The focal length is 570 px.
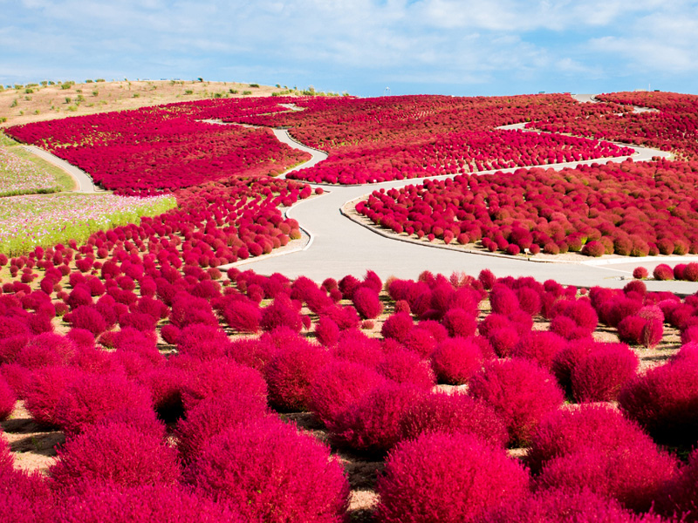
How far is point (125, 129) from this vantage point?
63188 mm

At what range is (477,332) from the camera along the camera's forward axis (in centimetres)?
1049

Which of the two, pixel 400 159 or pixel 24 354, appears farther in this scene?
pixel 400 159

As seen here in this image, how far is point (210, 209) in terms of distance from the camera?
2766 centimetres

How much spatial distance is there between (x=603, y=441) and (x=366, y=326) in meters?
7.24

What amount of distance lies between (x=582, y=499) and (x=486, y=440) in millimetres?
1314

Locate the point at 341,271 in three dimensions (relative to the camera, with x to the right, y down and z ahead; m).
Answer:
(-0.21, 0.29, 16.45)

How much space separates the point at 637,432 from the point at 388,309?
8.82 m

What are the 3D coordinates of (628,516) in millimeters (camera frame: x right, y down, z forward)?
(1261, 1151, 2592)

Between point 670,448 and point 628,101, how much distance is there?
71.3 metres

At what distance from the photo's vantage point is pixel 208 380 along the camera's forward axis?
18.9 feet

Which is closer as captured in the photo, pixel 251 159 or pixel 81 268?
pixel 81 268

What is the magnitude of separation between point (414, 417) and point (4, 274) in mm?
17950

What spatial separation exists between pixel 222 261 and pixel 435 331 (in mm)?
11267

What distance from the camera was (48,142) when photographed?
57.7 m

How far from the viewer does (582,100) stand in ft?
238

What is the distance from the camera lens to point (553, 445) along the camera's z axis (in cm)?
416

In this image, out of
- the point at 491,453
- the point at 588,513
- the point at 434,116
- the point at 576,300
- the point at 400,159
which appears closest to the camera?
the point at 588,513

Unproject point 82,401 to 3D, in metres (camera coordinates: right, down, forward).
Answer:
(-2.56, 1.35, 5.52)

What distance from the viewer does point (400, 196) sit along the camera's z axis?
27.6m

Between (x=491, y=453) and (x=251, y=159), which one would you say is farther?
(x=251, y=159)

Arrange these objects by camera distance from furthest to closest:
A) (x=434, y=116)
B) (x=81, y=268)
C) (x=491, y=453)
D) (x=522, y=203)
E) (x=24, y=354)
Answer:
1. (x=434, y=116)
2. (x=522, y=203)
3. (x=81, y=268)
4. (x=24, y=354)
5. (x=491, y=453)

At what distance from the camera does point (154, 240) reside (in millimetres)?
22172
